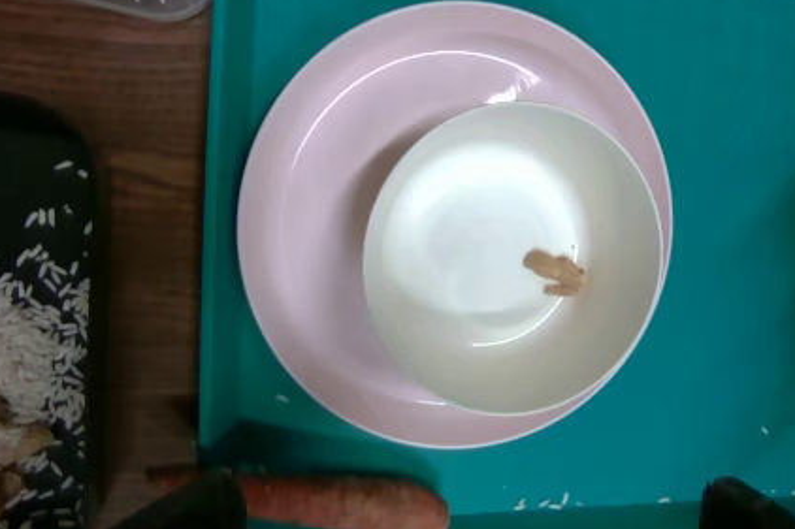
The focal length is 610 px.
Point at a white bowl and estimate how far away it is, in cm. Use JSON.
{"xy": [517, 181], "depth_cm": 27.1}
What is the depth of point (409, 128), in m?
0.260
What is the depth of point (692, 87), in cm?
29.6
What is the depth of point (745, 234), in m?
0.315
